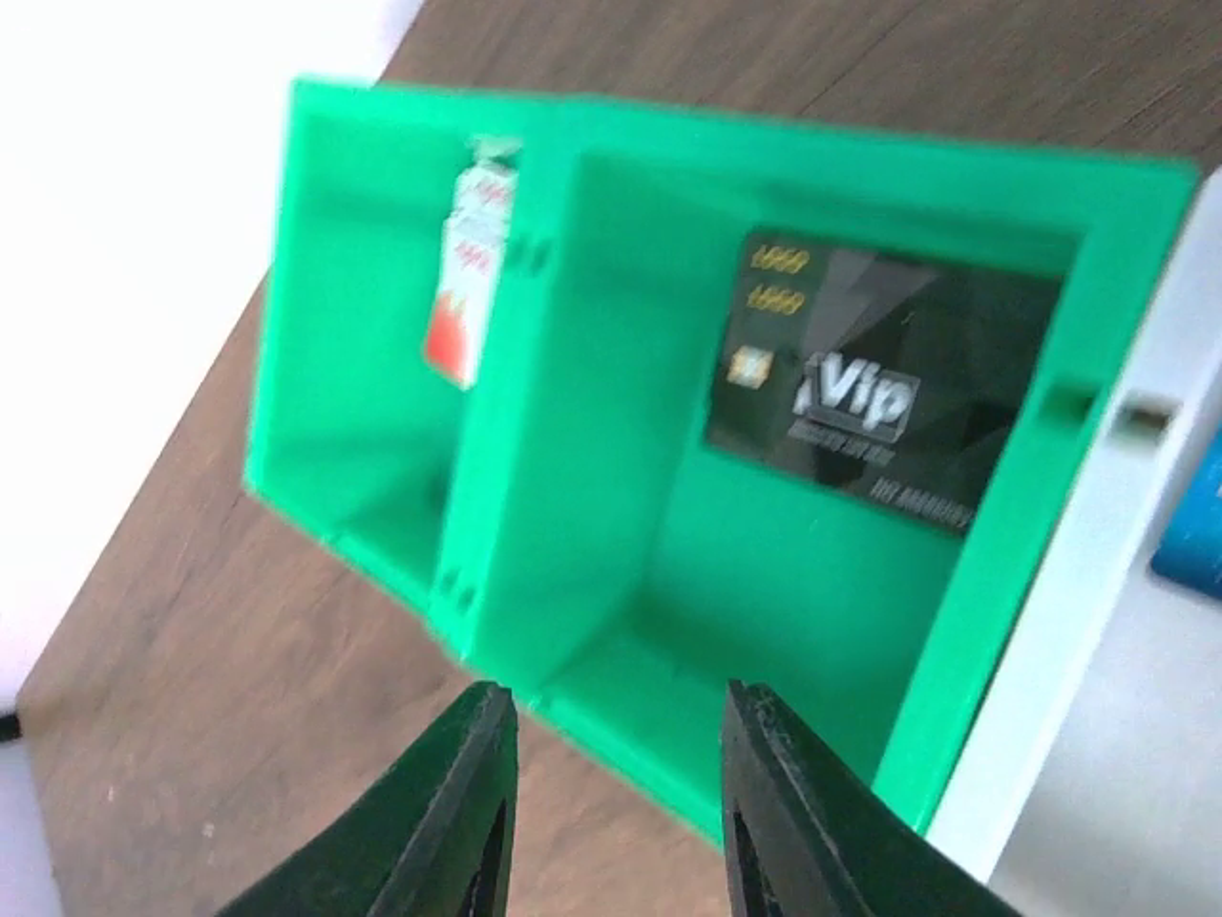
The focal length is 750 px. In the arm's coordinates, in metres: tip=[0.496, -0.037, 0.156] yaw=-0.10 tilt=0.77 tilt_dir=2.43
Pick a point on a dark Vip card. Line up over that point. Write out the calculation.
Dark Vip card: at (871, 381)
Where the gripper would land: (925, 578)
Error right in the image ≈ -0.013 m
Error up in the image ≈ 0.053 m
Image right, in the arm's axes = (cos(yaw), sin(yaw)) = (cos(-0.10), sin(-0.10)) = (0.995, -0.100)
Image up, in the arm's axes = (-sin(yaw), cos(yaw)) = (0.100, 0.995)
Move = error right * image right + error up * image up = -0.013 * (0.995, -0.100) + 0.053 * (0.100, 0.995) = (-0.008, 0.054) m
Target = tip + move = (0.496, -0.037) + (-0.008, 0.054) = (0.488, 0.017) m
Distance to move = sqrt((-0.008)^2 + 0.054^2) = 0.055 m
Lined up before moving (within 0.02 m)? 0.055 >= 0.02, so no
